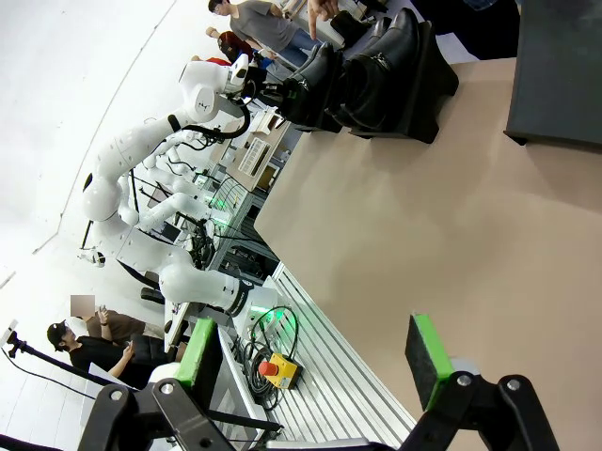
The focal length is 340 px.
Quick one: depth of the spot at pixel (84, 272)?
3.16 m
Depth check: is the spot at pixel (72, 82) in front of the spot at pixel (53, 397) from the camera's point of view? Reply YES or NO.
NO
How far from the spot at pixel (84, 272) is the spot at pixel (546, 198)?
3.91 m
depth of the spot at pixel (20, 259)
2.61 m
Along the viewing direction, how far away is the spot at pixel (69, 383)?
1.98 m
